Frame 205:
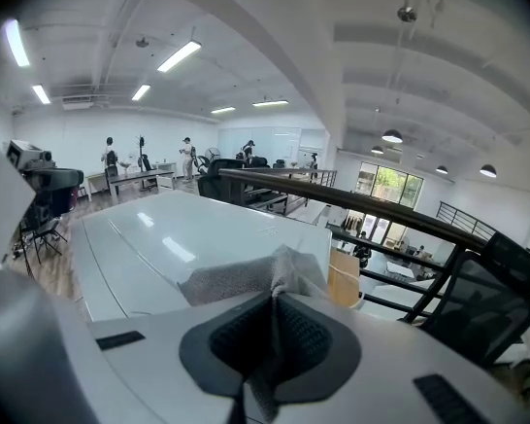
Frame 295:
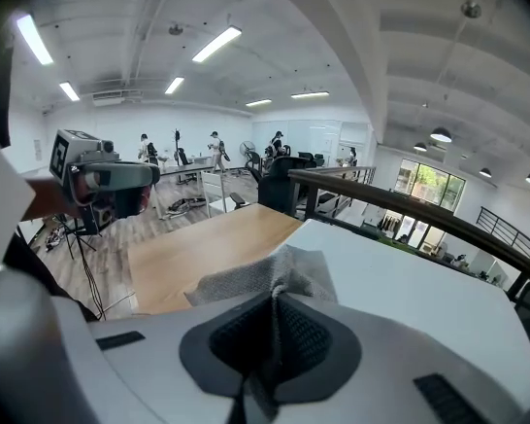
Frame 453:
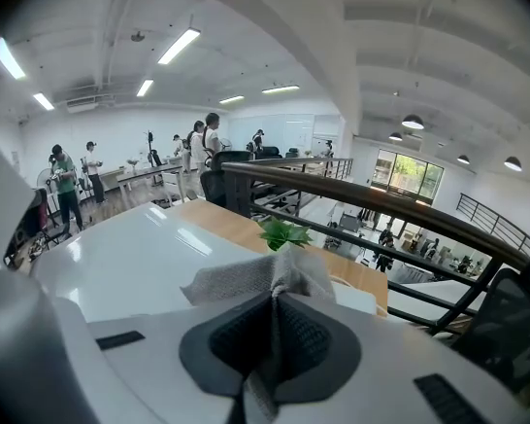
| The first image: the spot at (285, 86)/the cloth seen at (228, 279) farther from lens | The spot at (285, 86) |
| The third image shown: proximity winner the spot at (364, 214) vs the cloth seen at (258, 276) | The cloth seen at (258, 276) |
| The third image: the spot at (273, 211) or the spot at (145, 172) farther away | The spot at (145, 172) |
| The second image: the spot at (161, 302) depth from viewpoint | 33 cm |
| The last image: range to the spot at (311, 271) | 12 cm |
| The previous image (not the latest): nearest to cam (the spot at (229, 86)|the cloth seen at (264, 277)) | The cloth seen at (264, 277) |
